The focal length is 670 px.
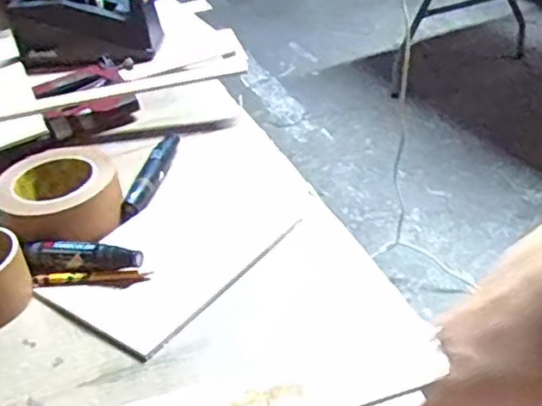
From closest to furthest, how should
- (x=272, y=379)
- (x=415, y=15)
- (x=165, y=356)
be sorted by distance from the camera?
(x=272, y=379), (x=165, y=356), (x=415, y=15)

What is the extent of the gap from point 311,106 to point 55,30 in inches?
62.08

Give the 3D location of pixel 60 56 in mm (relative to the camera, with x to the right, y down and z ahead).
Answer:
(-303, -212, 956)

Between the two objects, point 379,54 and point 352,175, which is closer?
point 352,175

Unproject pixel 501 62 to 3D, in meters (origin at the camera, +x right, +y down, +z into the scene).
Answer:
(0.870, -0.531, 2.570)

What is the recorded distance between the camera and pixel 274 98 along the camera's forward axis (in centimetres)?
253.7

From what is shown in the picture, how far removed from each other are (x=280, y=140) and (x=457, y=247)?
774 mm

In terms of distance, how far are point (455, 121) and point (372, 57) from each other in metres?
0.59

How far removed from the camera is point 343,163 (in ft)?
6.84

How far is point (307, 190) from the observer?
65.8 cm

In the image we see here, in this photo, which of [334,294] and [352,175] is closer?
[334,294]

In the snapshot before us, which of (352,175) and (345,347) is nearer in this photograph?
(345,347)

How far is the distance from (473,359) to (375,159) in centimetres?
182.3

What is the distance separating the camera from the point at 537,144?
210.1cm

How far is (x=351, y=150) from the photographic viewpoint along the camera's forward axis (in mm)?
2144

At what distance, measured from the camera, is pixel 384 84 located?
2.45 m

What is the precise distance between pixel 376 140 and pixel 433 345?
69.36 inches

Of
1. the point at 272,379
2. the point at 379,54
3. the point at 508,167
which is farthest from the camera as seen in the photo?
the point at 379,54

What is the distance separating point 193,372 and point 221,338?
35 mm

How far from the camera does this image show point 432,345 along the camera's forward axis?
17.65 inches

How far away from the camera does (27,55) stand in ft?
3.13

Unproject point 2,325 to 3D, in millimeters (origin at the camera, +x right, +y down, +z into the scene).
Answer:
(-218, 100, 536)

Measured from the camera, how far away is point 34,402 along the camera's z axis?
0.47 m
